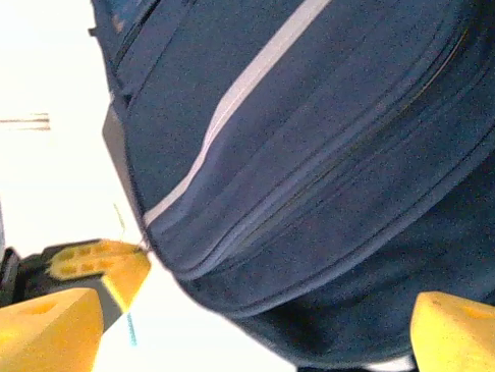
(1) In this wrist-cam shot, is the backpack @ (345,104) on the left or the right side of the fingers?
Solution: right
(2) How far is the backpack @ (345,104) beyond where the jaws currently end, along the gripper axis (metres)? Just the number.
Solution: 0.086
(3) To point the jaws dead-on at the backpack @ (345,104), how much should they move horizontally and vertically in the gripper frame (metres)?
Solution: 0.036 to the right, then 0.022 up
